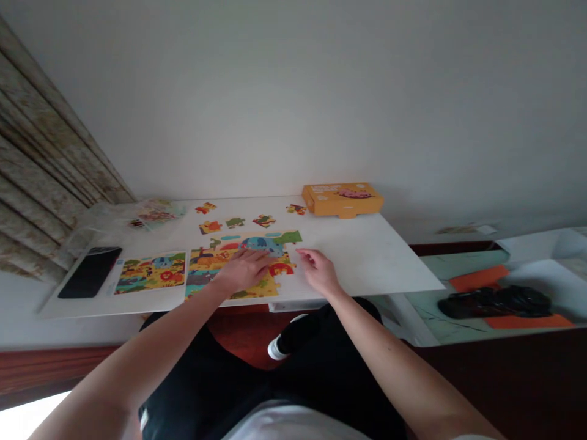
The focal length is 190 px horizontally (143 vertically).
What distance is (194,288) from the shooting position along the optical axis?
40.4cm

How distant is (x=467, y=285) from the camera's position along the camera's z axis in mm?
836

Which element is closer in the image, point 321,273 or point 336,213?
point 321,273

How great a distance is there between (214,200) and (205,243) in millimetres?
236

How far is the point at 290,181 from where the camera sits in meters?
0.692

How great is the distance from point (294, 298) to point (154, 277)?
1.109ft

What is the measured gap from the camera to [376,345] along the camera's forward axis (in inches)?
13.43

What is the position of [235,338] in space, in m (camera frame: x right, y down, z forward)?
(-0.294, 0.793, 0.916)

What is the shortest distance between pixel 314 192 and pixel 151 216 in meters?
0.532

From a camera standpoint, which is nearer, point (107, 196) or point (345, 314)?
point (345, 314)

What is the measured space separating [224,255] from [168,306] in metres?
0.187

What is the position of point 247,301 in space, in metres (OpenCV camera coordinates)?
(-0.103, 0.239, 0.409)

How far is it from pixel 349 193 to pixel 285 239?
0.306 meters

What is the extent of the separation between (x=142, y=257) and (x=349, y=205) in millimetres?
640

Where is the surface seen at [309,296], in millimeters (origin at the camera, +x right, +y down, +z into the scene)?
(31, 229, 447)

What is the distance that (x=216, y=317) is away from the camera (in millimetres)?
906

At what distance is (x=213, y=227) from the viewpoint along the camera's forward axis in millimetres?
549

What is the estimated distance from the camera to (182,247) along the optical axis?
475 millimetres

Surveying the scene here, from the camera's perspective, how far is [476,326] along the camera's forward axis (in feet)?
2.459

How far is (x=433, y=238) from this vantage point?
130.3cm
